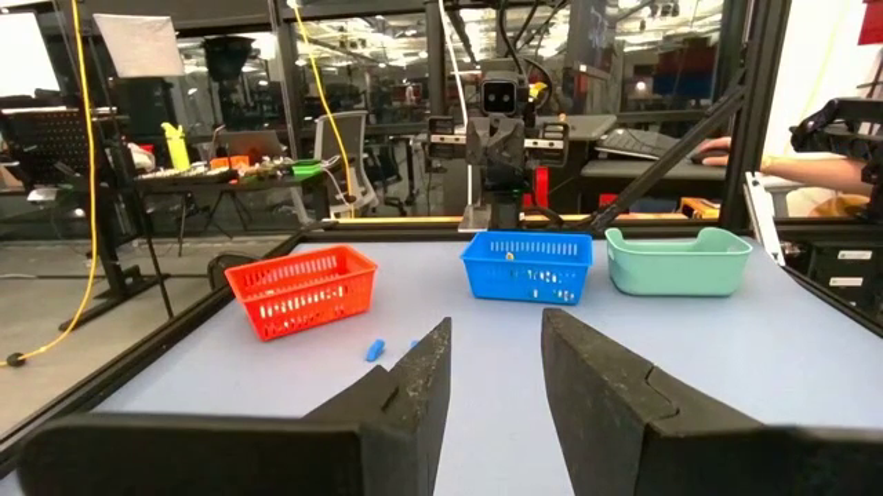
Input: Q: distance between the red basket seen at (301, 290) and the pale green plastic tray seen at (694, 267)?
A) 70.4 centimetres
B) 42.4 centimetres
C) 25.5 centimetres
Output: B
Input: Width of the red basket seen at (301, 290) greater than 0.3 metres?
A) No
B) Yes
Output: A
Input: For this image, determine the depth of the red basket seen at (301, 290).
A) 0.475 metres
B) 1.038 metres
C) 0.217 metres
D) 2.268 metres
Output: A
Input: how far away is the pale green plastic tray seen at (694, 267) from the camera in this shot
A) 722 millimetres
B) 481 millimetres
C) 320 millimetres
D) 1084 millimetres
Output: B
